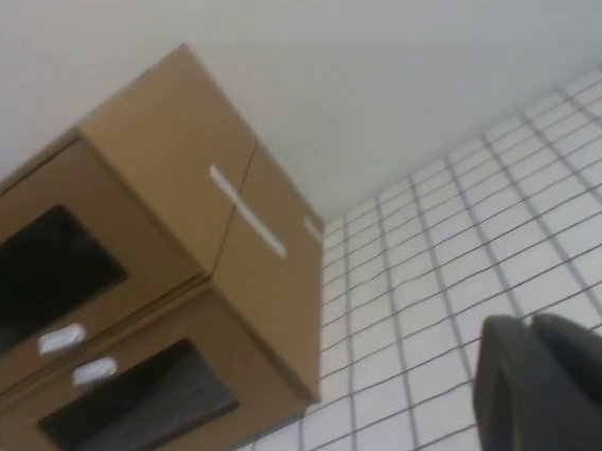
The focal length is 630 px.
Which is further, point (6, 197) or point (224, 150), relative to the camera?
point (224, 150)

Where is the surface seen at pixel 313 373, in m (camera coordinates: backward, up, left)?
(-0.534, -0.125, -0.010)

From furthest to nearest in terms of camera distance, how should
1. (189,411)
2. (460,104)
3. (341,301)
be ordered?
1. (460,104)
2. (341,301)
3. (189,411)

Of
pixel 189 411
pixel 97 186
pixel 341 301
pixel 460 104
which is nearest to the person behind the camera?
pixel 97 186

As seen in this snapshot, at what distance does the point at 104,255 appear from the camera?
1.492ft

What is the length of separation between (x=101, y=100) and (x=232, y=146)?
0.190 metres

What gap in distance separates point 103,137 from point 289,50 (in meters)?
0.328

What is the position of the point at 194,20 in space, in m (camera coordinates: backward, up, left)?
(-0.692, 0.222, 0.116)

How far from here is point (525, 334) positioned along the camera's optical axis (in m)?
0.104

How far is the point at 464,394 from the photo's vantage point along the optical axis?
16.80 inches

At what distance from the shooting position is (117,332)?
48.7 centimetres

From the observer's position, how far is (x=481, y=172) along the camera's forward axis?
0.675m

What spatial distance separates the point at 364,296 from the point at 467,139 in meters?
0.261

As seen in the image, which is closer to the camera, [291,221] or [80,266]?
[80,266]

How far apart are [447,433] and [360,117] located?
425mm

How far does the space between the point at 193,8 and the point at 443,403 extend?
483 millimetres

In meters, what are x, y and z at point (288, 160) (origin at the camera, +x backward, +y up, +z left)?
(-0.773, 0.079, 0.015)

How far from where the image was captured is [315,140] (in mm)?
760

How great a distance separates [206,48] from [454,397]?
0.465 meters

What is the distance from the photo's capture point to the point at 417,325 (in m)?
0.522

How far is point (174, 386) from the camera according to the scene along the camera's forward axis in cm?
51.0

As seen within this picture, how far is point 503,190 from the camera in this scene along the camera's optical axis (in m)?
0.617

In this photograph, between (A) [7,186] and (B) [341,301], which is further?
(B) [341,301]
